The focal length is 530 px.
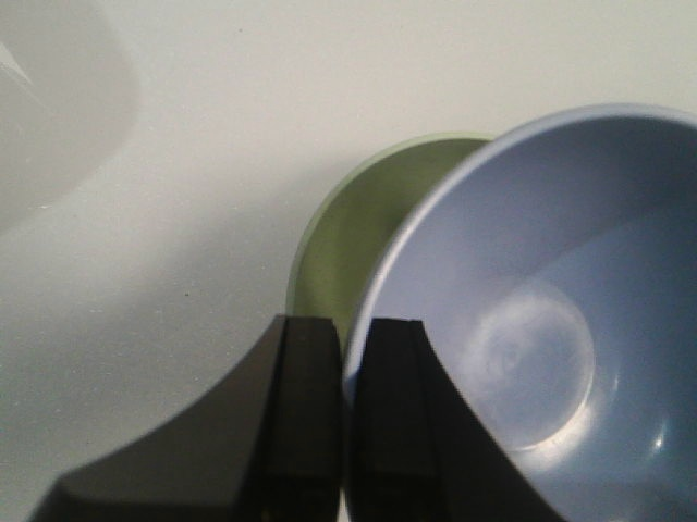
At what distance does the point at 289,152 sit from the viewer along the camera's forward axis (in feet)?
0.818

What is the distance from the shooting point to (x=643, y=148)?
0.131 meters

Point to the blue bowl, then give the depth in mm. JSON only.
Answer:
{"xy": [567, 283], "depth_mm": 161}

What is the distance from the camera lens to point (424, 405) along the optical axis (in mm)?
87

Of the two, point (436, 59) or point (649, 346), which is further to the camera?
point (436, 59)

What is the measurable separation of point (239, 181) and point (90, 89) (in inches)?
3.05

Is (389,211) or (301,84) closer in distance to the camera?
(389,211)

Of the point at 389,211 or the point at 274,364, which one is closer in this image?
the point at 274,364

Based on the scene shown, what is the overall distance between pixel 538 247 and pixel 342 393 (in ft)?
0.269

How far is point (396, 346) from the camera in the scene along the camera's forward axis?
10.5 centimetres

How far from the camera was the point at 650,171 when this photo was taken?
13.7 centimetres

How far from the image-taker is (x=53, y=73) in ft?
0.793

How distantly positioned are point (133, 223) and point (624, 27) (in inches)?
10.40

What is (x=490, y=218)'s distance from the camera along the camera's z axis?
5.54 inches

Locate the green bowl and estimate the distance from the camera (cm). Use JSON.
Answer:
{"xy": [350, 238], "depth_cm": 21.4}

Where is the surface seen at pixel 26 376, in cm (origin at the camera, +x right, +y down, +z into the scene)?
(-13.3, 5.8, 22.1)

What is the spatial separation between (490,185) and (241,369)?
7.6 centimetres

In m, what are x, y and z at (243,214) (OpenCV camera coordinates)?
(-0.048, -0.010, 0.242)

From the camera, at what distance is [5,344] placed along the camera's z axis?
0.222m
